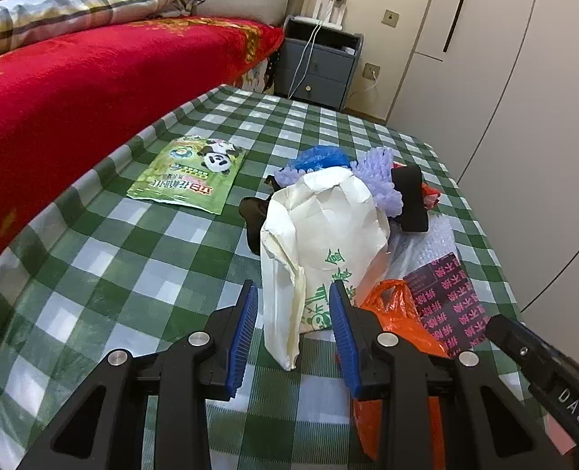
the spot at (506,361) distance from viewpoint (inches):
7
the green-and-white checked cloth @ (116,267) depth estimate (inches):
7
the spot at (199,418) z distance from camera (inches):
2
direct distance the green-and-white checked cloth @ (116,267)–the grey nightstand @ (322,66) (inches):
45
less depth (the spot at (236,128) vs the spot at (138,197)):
spot at (138,197)
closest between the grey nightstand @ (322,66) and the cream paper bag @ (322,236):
cream paper bag
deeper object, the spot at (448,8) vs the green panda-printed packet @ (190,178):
spot at (448,8)
